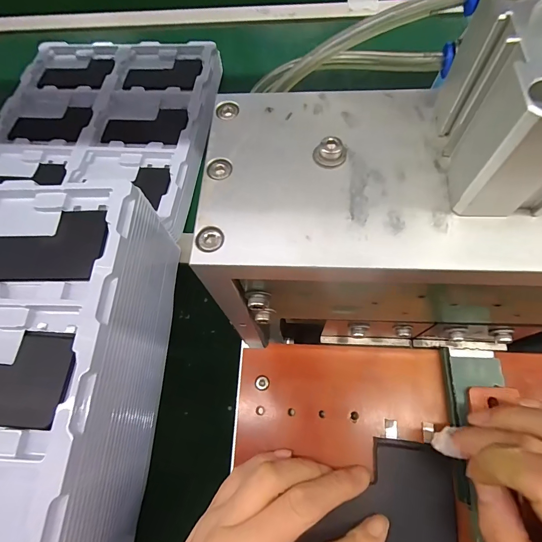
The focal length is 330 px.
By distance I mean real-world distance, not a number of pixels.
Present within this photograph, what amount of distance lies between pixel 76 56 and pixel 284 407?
23.03 inches

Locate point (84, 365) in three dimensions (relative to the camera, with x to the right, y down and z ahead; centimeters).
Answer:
(-12.3, 6.2, 22.0)

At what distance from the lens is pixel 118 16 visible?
54.2cm

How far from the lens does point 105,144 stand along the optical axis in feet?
1.406

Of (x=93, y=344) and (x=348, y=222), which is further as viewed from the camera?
(x=93, y=344)

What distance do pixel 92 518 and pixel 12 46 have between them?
40.10 inches

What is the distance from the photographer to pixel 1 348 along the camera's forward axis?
280 millimetres

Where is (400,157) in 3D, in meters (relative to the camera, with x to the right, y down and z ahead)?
(0.047, -0.041, 0.121)

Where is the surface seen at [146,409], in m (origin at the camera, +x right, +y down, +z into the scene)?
(-0.113, 0.126, 0.300)

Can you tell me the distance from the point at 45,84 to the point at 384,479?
62.8 cm

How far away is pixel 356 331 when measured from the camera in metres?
0.196

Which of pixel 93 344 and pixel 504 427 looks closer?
pixel 504 427

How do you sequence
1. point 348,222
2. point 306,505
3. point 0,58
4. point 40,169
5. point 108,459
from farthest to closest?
point 0,58 > point 40,169 > point 108,459 > point 306,505 > point 348,222

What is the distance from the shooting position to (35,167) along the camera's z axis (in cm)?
42.1

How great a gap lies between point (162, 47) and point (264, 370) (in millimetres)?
503

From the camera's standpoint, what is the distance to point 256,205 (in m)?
0.118

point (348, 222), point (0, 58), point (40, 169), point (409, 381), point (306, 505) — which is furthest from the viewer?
point (0, 58)

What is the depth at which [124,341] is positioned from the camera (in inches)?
10.28

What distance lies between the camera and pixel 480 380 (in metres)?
0.205

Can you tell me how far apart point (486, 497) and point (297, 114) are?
19.8 cm

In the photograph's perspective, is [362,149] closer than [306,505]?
Yes

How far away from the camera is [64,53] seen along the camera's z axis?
50.5 centimetres
